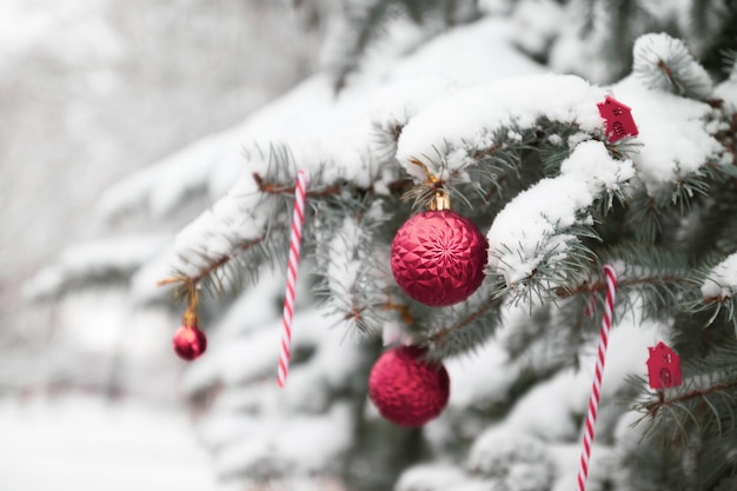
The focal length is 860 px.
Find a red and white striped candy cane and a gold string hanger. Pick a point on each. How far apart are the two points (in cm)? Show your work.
Red and white striped candy cane: pixel (291, 279), depth: about 57.9 cm
Gold string hanger: pixel (436, 186), depth: about 53.8 cm
Difference across the image: about 11.2 cm
Depth difference = 57.9 - 53.8 = 4.1 cm
Distance = sqrt(difference across the image^2 + depth difference^2) = sqrt(11.2^2 + 4.1^2) = 11.9 cm
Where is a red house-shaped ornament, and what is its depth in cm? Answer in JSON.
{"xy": [617, 119], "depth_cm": 52.1}
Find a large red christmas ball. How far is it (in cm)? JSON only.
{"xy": [438, 258], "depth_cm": 51.4}
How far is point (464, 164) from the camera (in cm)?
53.6
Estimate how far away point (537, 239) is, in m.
0.48
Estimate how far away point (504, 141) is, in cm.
54.3
